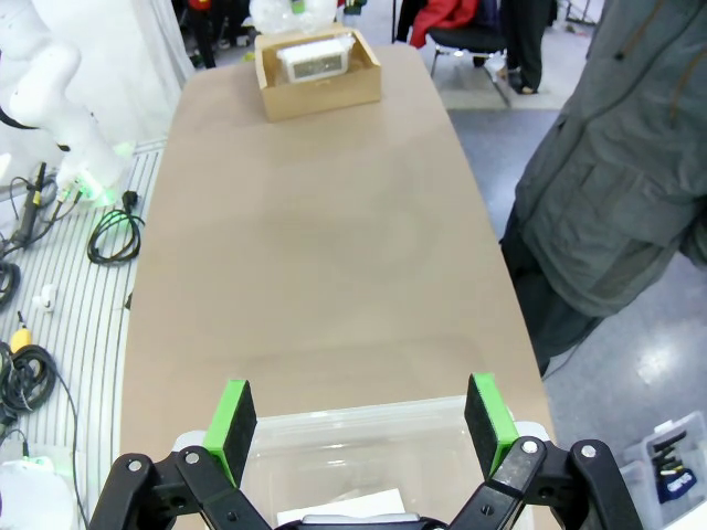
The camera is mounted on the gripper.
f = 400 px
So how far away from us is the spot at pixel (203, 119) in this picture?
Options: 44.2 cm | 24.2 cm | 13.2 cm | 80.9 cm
80.9 cm
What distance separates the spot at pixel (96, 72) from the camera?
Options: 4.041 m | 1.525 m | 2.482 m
1.525 m
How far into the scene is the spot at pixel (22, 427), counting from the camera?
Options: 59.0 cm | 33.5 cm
59.0 cm
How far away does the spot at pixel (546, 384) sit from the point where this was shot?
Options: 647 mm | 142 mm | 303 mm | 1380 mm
1380 mm
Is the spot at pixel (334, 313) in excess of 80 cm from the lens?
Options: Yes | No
No
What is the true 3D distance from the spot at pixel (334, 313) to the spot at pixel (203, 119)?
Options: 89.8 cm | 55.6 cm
55.6 cm
